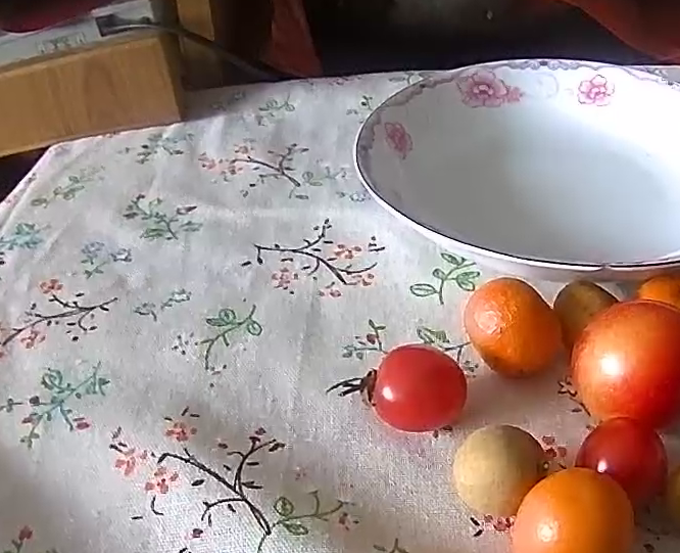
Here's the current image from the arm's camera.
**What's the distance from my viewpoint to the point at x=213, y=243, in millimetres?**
The depth is 340 mm.

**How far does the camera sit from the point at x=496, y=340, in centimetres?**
About 24.4 cm from the camera.

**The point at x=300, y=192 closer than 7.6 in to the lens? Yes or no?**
no

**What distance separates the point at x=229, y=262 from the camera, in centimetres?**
The depth is 32.8 cm.

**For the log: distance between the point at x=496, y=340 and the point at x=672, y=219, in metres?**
About 0.123 m, straight-line.

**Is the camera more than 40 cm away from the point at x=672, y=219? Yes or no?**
no

